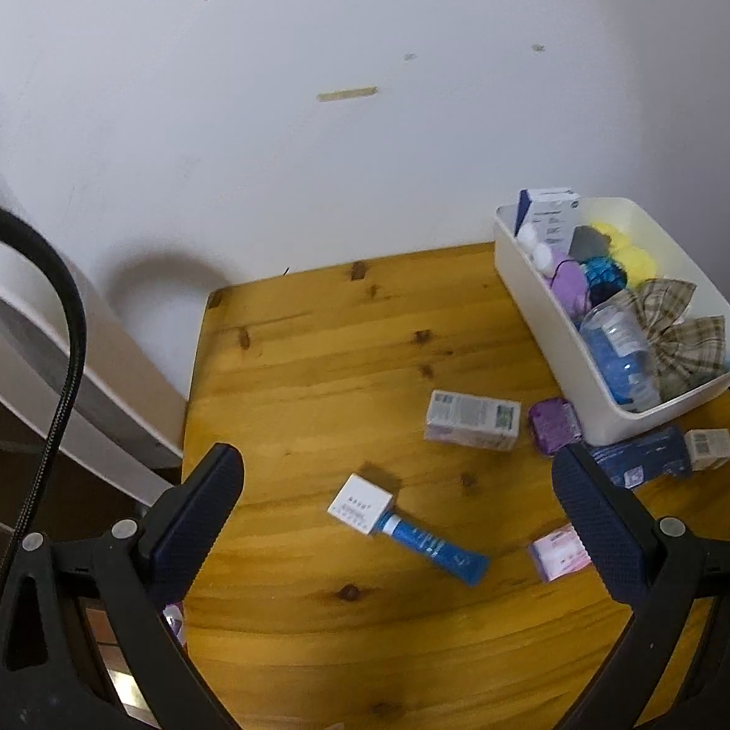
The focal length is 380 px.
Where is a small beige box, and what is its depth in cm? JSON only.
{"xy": [708, 449], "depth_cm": 26.5}
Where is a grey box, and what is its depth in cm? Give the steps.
Position in the image: (471, 419)
Edges: (425, 414), (519, 428)
Span in the image = √((519 - 425)² + (428 - 414)²) = 95 px
Actual span ≈ 8.5 cm
Depth = focal length · actual span / span in the image = 380 · 8.5 / 95 = 34.0 cm
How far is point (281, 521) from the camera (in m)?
0.307
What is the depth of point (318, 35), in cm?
30.1
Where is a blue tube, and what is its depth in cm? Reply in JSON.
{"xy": [432, 548], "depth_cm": 27.8}
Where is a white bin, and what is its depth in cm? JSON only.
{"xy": [553, 310], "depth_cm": 35.1}
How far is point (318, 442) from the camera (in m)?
0.359
